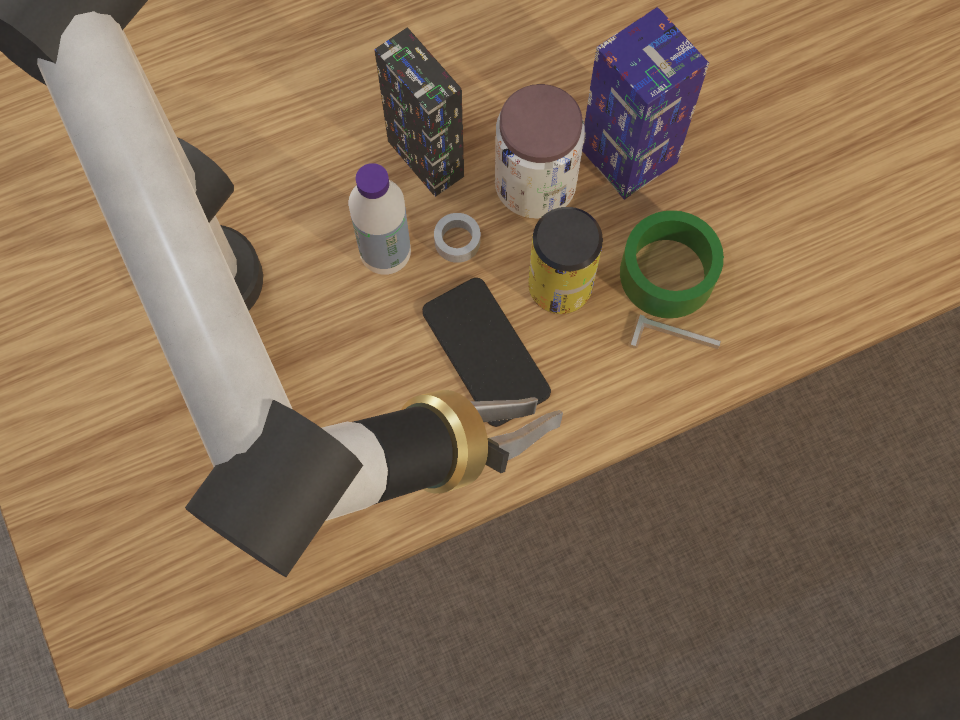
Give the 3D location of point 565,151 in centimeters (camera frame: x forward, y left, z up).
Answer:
(118.5, -8.1, 19.8)

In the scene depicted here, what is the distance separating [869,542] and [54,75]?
5.561ft

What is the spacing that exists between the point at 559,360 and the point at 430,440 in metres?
0.428

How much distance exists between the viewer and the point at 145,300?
2.578 feet

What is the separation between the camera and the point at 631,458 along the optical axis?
2173mm

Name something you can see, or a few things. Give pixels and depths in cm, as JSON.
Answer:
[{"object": "jar", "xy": [538, 150], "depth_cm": 118.2}, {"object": "phone", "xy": [484, 346], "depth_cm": 125.5}]

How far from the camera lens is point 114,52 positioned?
0.806 meters

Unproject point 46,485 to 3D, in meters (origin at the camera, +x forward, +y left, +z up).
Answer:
(1.219, 0.423, -0.123)

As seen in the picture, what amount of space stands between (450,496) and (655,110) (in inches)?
16.33

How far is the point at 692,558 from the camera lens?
2.118m

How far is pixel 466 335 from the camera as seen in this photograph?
125.9cm

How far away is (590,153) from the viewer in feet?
4.320

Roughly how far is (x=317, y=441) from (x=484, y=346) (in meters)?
0.512

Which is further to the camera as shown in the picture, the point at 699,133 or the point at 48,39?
the point at 699,133

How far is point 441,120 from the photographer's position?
1180mm

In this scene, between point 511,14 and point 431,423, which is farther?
point 511,14

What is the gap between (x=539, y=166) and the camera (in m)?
1.197

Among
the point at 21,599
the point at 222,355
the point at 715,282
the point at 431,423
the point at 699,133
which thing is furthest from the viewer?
the point at 21,599
